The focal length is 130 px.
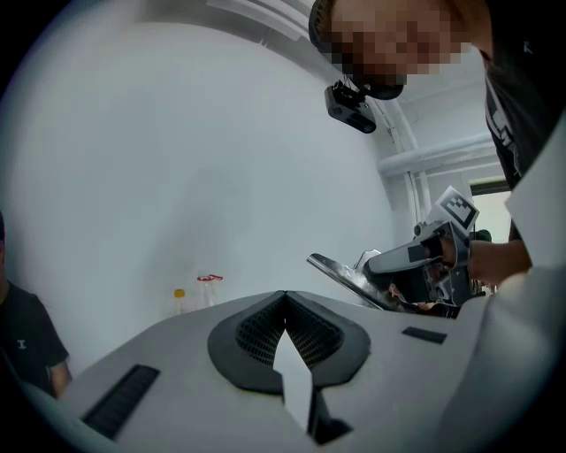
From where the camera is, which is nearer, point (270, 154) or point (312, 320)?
point (312, 320)

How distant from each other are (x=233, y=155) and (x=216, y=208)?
148 mm

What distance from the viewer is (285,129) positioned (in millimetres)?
385

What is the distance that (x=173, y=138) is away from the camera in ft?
0.806

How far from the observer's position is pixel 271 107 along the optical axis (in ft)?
1.210

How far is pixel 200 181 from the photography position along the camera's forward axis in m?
0.280

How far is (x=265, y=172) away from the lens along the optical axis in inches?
13.93

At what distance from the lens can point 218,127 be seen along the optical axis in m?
0.296

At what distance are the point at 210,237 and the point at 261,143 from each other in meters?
0.293

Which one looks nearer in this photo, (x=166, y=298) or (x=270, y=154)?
(x=166, y=298)

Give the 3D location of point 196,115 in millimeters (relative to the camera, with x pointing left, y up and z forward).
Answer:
(243, 314, 270)

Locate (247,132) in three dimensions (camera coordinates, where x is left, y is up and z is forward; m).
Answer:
(0.104, 0.273, 0.331)

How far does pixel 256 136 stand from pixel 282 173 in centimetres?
13.6

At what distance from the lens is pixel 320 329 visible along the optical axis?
6.4 cm

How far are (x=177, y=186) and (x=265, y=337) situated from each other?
34.1 centimetres

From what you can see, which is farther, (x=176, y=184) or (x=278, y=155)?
(x=278, y=155)

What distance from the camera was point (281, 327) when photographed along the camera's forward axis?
98 mm
